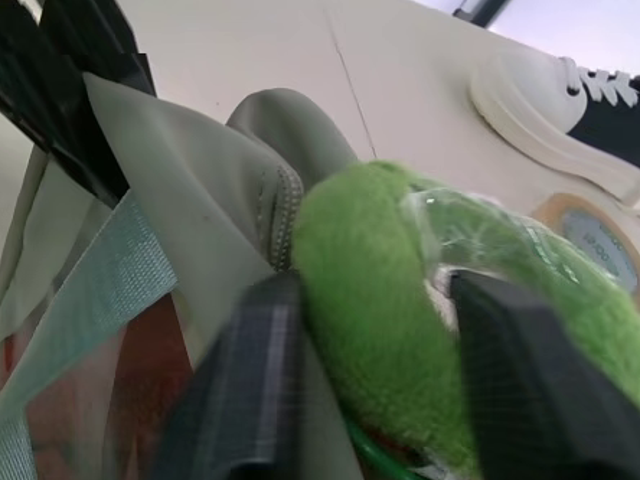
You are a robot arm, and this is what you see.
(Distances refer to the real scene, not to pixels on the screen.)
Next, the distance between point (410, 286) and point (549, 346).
2.6 centimetres
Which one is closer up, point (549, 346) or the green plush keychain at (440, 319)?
point (549, 346)
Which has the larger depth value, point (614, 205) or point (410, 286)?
point (614, 205)
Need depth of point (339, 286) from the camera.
9.5 centimetres
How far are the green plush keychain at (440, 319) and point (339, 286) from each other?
1.7 centimetres
